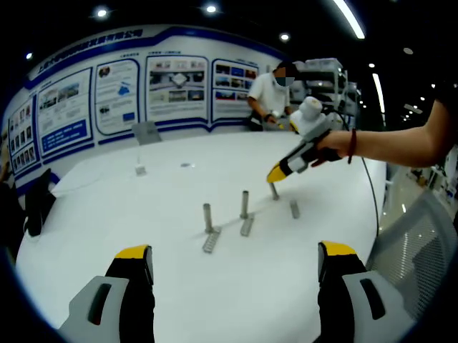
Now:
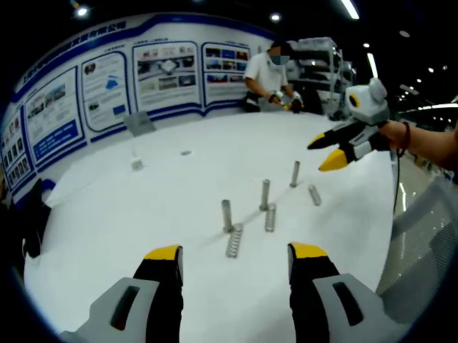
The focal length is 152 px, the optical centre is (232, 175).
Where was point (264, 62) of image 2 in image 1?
[269, 82]
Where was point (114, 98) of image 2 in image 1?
[125, 105]
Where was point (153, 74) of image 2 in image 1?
[164, 86]
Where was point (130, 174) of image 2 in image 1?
[133, 177]
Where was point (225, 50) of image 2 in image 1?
[234, 67]
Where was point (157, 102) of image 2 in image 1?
[165, 114]
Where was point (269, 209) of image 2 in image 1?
[248, 218]
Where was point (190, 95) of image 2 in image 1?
[198, 110]
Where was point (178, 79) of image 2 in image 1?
[187, 93]
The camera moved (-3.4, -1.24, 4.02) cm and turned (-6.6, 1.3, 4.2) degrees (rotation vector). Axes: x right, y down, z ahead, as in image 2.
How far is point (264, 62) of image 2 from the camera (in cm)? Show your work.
Same point in image 1: (269, 82)
Lens distortion: too large to triangulate
Depth ≈ 119.7 cm
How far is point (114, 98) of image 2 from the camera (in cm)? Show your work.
Same point in image 1: (125, 105)
Lens distortion: too large to triangulate
Depth ≈ 133.9 cm
